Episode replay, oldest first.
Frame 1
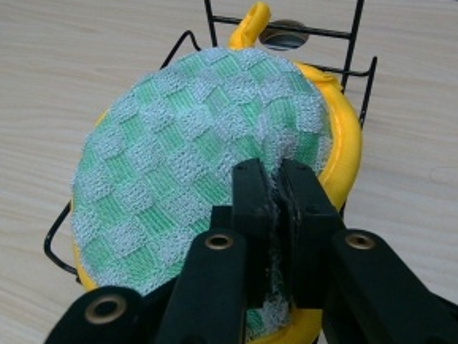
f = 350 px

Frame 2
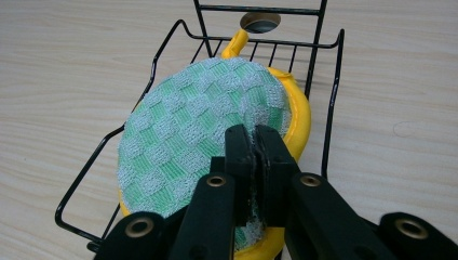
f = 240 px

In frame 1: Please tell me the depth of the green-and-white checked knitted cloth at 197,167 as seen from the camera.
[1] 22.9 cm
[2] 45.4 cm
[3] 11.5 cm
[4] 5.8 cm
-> 3
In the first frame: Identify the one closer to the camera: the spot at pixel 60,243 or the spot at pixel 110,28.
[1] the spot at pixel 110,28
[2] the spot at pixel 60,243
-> 2
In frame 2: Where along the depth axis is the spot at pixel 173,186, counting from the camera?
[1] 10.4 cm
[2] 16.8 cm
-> 1
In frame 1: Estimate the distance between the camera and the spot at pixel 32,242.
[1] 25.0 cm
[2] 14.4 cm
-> 1
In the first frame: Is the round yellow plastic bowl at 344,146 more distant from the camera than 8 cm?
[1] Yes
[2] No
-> 1
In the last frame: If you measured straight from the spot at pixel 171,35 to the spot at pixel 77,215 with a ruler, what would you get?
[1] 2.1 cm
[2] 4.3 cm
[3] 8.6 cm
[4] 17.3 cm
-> 4
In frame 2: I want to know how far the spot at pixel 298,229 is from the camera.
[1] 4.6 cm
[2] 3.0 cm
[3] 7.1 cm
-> 3
